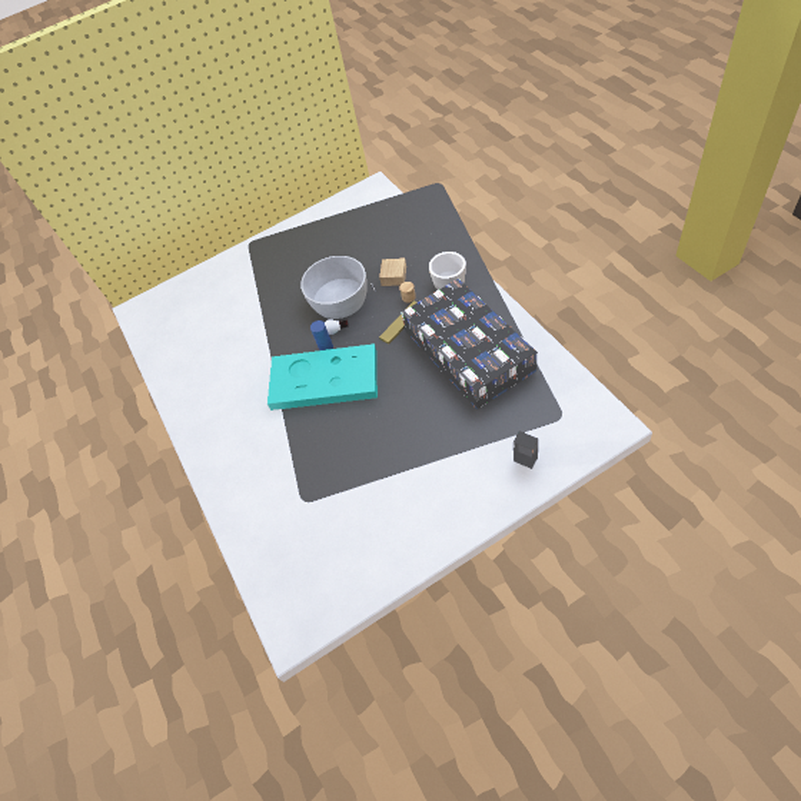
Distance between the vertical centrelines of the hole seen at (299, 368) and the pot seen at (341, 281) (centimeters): 17.4 cm
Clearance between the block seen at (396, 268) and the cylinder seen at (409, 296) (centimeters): 2.0 cm
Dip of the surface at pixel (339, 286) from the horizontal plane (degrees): 1°
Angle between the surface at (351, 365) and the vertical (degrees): 89°
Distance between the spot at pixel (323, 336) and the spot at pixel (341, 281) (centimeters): 16.7 cm
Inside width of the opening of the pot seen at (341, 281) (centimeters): 11.0 cm
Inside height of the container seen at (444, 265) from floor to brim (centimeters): 3.9 cm
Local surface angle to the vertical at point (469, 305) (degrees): 90°
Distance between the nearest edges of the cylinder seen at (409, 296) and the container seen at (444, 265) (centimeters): 3.5 cm
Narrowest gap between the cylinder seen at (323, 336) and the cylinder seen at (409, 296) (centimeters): 14.8 cm
